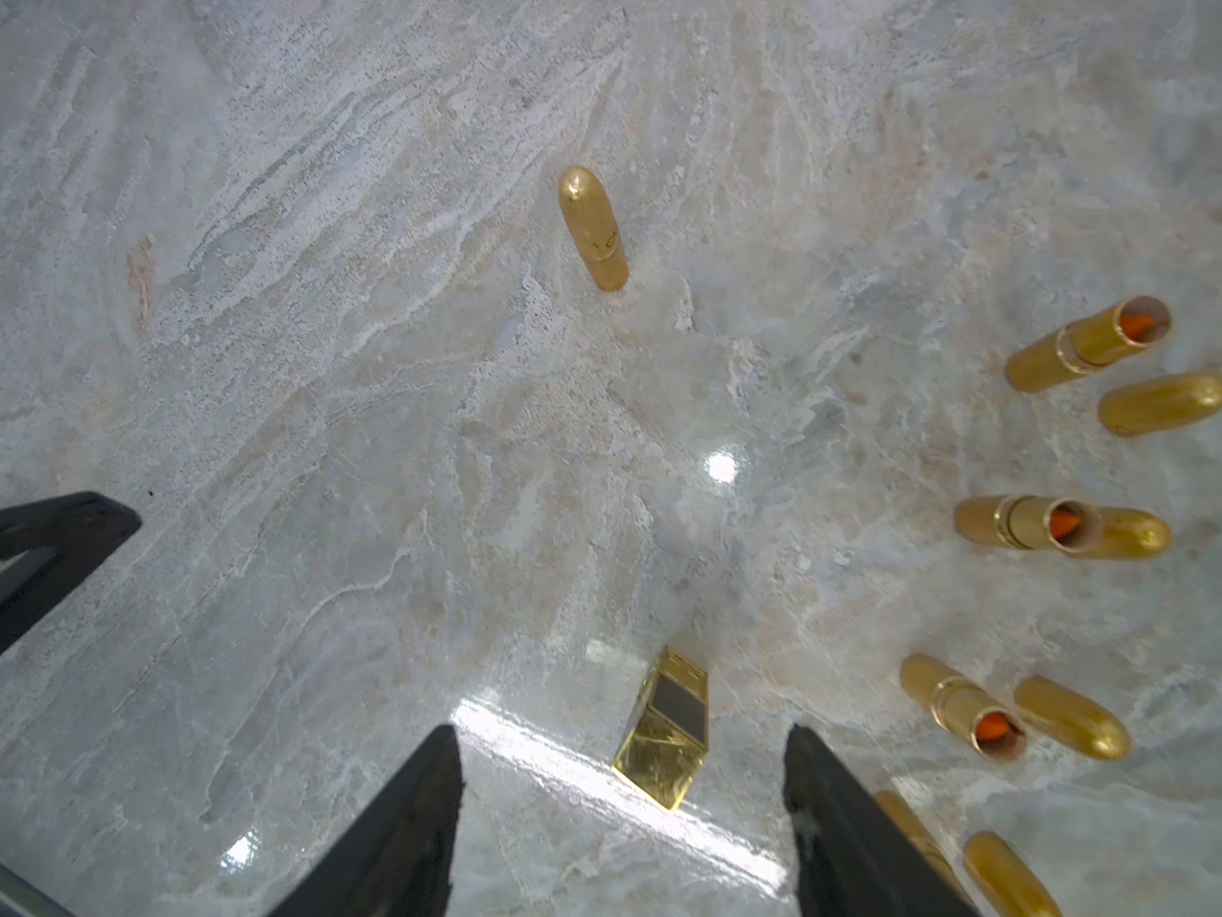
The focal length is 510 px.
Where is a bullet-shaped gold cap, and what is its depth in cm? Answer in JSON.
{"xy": [1055, 708], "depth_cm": 18.8}
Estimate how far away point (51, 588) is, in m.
0.122
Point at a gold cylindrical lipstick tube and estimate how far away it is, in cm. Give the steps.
Position in the image: (959, 704)
Endpoints: (946, 730), (979, 686)
Span in the image = √((979 − 946)² + (730 − 686)²) = 55 px
True span ≈ 1.8 cm
Distance = focal length × true span ÷ span in the image = 510 × 1.8 ÷ 55 = 16.7 cm
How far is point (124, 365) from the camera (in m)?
0.294
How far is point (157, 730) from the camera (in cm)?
26.8
